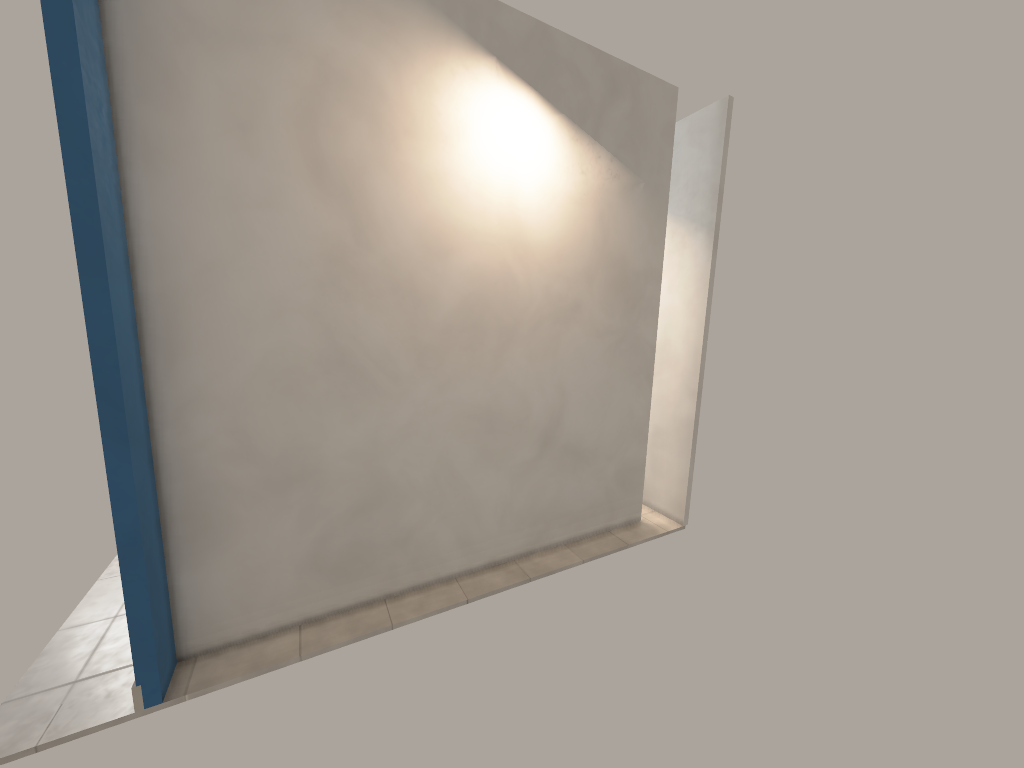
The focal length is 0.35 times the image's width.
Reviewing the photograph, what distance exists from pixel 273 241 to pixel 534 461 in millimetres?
1327

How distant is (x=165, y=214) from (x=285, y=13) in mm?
691

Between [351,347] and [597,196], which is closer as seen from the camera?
[351,347]

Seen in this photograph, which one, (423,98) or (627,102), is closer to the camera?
(423,98)

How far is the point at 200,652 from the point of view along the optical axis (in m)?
1.265

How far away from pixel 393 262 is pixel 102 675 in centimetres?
160.0

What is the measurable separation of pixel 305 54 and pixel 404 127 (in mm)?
324

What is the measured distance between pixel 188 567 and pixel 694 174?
2749 mm

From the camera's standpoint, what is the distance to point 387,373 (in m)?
1.421

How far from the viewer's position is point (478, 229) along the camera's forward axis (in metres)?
1.506

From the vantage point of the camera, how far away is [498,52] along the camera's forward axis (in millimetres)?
1441

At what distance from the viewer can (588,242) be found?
1768 millimetres

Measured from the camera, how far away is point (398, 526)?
1.530 metres

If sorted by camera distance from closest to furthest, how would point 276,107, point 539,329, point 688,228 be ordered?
point 276,107, point 539,329, point 688,228

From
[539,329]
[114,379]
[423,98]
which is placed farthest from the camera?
[539,329]

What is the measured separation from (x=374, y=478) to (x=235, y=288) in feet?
2.567

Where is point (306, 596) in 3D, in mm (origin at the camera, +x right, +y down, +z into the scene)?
(-754, 780, 1401)

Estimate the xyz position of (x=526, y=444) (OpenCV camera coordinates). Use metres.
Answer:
(0.067, 0.280, 1.769)

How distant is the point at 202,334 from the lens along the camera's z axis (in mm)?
1145

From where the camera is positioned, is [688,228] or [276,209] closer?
[276,209]

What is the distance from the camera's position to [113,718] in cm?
106.2

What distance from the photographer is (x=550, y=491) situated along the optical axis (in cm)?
188.0

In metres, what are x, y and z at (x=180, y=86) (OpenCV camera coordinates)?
(-0.906, -0.813, 1.043)
